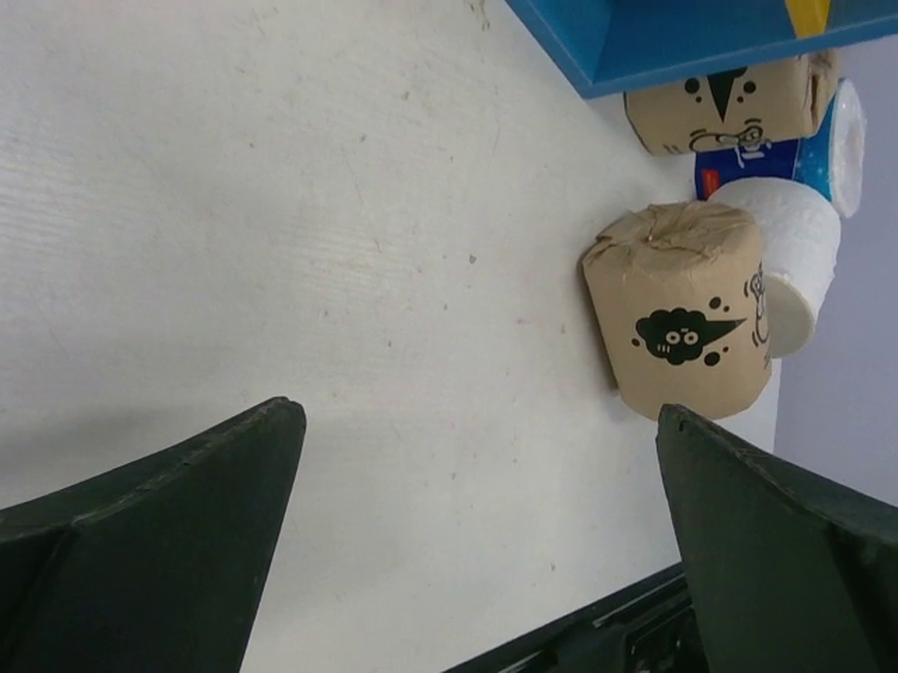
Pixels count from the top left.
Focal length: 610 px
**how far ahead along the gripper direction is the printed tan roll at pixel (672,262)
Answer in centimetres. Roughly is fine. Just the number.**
17

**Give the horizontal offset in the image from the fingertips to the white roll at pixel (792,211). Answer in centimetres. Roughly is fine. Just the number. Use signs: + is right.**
+22

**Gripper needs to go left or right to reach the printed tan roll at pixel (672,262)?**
right

